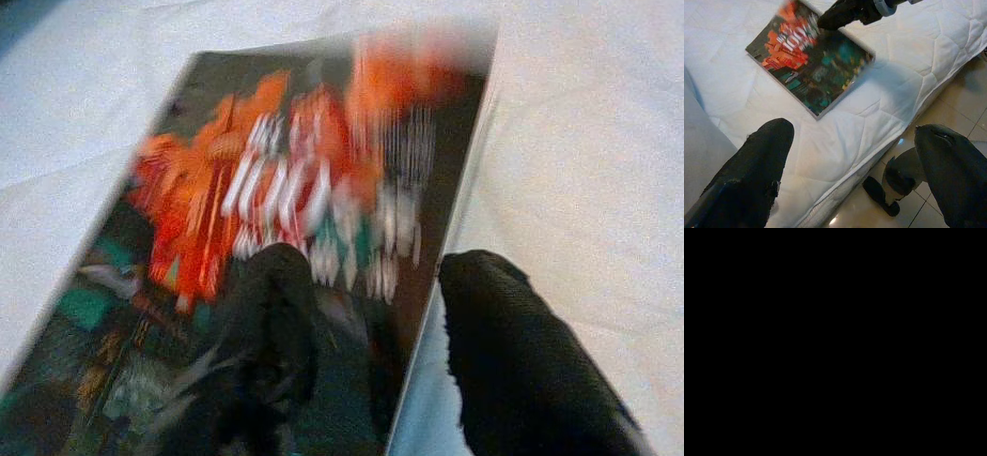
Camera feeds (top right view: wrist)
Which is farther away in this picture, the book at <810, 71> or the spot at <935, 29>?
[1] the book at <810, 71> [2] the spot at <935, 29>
2
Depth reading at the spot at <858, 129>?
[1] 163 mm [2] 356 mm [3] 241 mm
2
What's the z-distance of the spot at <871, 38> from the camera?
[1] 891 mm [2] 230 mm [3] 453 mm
3
